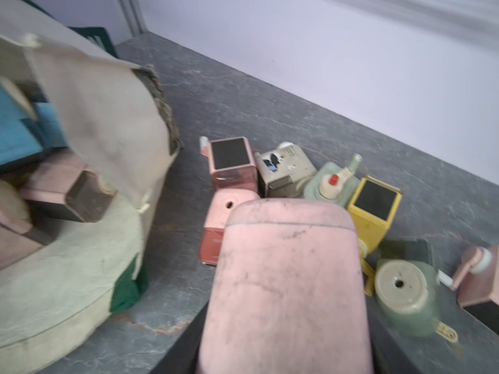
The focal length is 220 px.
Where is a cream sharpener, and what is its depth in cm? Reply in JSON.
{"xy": [286, 169], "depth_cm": 31.2}
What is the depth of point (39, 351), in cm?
19.4
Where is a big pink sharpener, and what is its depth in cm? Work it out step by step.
Location: (286, 269)
Edges: (211, 293), (364, 293)
Apparent size = 364 - 211 = 153 px
Actual size ≈ 5.1 cm
Distance = focal length * actual size / apparent size = 220 * 5.1 / 153 = 7.3 cm
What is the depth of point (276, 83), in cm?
49.7
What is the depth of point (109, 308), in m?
0.202
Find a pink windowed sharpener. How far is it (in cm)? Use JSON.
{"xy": [232, 165], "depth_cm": 26.3}
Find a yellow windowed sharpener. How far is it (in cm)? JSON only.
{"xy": [374, 208], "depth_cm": 24.1}
